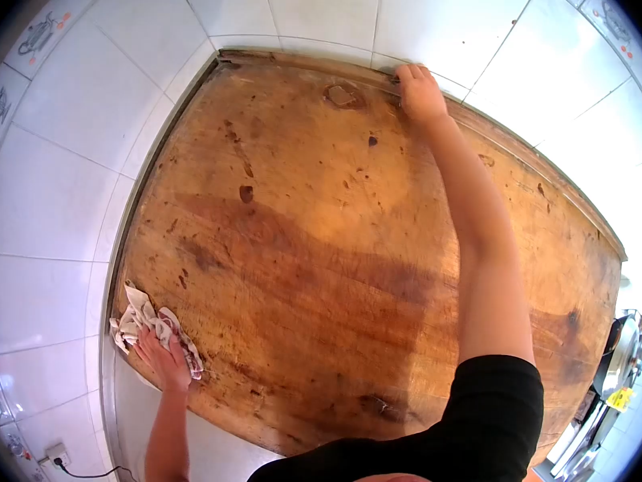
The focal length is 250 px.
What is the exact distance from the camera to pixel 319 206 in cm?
40.8

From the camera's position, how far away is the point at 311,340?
38.5 centimetres

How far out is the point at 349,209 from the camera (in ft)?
1.324

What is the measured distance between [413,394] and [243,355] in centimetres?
32.0

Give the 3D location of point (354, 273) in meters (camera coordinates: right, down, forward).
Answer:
(0.053, 0.052, 0.393)

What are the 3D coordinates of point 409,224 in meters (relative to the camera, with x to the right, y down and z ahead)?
(0.150, -0.029, 0.397)

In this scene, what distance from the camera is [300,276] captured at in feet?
1.303

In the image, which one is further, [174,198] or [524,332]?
[174,198]

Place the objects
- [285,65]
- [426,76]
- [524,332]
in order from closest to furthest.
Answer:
1. [524,332]
2. [426,76]
3. [285,65]

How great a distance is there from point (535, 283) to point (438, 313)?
10.22 inches

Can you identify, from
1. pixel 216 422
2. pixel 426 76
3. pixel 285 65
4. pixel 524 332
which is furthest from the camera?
pixel 285 65

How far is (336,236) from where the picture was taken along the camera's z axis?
0.400 metres

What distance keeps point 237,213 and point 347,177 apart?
0.200m

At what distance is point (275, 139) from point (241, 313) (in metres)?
0.320

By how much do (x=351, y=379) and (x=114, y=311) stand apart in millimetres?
535

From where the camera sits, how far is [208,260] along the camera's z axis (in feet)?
1.337

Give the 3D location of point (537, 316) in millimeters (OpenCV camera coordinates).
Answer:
(473, 161, 361)

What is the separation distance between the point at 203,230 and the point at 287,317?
0.215 metres

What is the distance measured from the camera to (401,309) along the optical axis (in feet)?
1.252

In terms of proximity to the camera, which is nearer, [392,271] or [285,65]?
[392,271]

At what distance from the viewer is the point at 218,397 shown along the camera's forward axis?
37.6cm

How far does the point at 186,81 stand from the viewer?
1.416ft

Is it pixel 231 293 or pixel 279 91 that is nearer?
pixel 231 293
